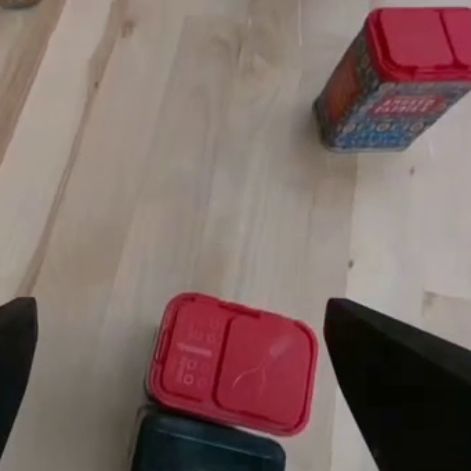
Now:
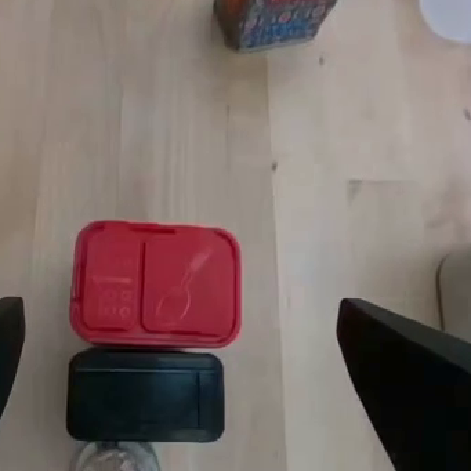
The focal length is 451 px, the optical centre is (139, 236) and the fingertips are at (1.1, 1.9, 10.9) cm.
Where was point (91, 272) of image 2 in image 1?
[177, 339]
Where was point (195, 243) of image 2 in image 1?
[277, 331]
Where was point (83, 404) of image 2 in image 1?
[148, 463]
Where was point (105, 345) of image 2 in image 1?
[177, 411]
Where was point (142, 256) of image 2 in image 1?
[226, 333]
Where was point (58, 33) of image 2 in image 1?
[167, 106]
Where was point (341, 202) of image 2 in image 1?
[415, 311]
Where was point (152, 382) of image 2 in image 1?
[216, 456]
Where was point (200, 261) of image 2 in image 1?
[280, 349]
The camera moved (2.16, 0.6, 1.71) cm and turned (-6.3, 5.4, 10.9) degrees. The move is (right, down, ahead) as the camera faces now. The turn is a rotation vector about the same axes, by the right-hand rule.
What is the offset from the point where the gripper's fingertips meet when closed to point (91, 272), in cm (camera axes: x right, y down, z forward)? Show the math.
Match in image 1: (177, 339)
Lens distortion: small
Corrected for the turn = (177, 339) rotated by (6.3, -5.4, -10.9) degrees = (148, 283)
Parallax in x = 148 − 91 = 57 px
Pixels from centre = 148 − 139 = 9 px
Depth = (focal length × move right − pixels from centre × move ahead) ÷ parallax = (451 × 2.16 − 9 × 1.71) ÷ 57 = (974.16 − 15.39) ÷ 57 = 958.77 ÷ 57 = 16.8 cm
Right of the camera = (x − centre x) × depth ÷ focal length = (91 − 139) × 16.8 ÷ 451 = -1.8 cm
Down from the camera = (y − centre y) × depth ÷ focal length = (272 − 236) × 16.8 ÷ 451 = 1.3 cm
From the fingertips = (right, down, depth) − fingertips = (-1.8, 1.3, 16.8) − (1.1, 1.9, 10.9) = (-2.9, -0.6, 5.9) cm
Would closing now pinch that exact spot? no
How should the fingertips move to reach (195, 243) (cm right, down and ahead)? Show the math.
Match in image 1: (277, 331)
Lens distortion: small
Corrected for the turn = (277, 331) rotated by (6.3, -5.4, -10.9) degrees = (240, 256)
Parallax in x = 240 − 195 = 45 px
Pixels from centre = 240 − 139 = 101 px
Depth = (focal length × move right − pixels from centre × move ahead) ÷ parallax = (451 × 2.16 − 101 × 1.71) ÷ 45 = (974.16 − 172.71) ÷ 45 = 801.45 ÷ 45 = 17.8 cm
Right of the camera = (x − centre x) × depth ÷ focal length = (195 − 139) × 17.8 ÷ 451 = 2.2 cm
Down from the camera = (y − centre y) × depth ÷ focal length = (243 − 236) × 17.8 ÷ 451 = 0.3 cm
From the fingertips = (right, down, depth) − fingertips = (2.2, 0.3, 17.8) − (1.1, 1.9, 10.9) = (1.1, -1.6, 6.9) cm
Would closing now pinch that exact spot? no
